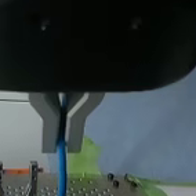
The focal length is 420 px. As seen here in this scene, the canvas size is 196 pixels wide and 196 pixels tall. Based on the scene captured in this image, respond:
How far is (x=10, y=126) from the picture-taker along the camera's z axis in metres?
1.138

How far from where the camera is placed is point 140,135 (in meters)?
0.994

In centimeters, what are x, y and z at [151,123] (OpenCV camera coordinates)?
(12.4, 6.1, 102.5)

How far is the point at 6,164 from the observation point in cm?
115.6

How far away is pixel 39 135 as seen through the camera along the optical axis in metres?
1.162

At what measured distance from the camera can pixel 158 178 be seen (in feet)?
2.946

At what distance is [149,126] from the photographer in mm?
1017

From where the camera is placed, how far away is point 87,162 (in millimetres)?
759

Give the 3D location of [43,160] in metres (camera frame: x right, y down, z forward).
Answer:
(-0.153, 0.179, 1.182)

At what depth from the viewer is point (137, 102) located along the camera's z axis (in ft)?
3.540

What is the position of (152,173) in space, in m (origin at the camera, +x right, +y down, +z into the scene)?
(0.114, 0.159, 0.909)

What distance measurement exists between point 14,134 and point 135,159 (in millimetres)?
376

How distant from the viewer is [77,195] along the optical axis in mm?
642
